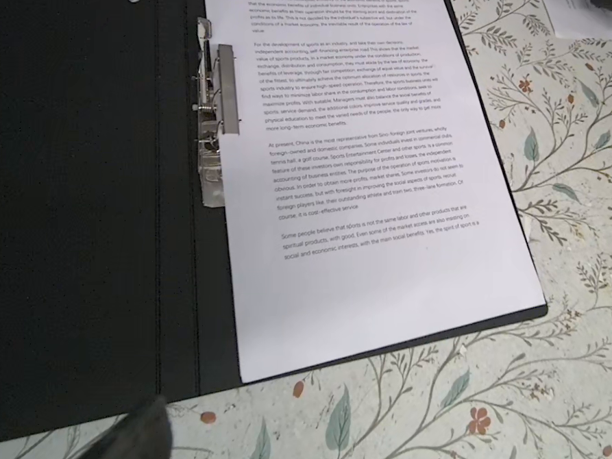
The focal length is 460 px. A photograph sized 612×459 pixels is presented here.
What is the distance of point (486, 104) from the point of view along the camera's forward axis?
1.214 ft

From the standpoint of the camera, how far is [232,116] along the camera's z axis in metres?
0.322

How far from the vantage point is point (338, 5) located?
1.249 ft

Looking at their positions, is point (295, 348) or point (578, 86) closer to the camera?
point (295, 348)

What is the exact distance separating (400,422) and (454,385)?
0.133 ft

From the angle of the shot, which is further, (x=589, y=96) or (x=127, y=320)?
(x=589, y=96)

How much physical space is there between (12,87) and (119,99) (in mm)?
62

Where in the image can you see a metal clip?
(216, 117)

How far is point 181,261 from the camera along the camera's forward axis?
1.005 ft

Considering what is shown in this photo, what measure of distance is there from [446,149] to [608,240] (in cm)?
15.1

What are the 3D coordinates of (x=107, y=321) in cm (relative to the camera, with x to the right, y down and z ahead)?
(-10.5, 4.5, 29.4)

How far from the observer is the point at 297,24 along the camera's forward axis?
36.8 cm

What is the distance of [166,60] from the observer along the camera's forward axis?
34.8 centimetres

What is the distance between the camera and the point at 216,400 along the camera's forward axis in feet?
0.947

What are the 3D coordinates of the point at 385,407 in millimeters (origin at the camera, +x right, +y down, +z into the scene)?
(51, 99, 294)

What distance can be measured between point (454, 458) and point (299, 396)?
10.1 cm

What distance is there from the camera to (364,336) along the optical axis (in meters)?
0.301

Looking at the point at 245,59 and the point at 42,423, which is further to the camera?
the point at 245,59
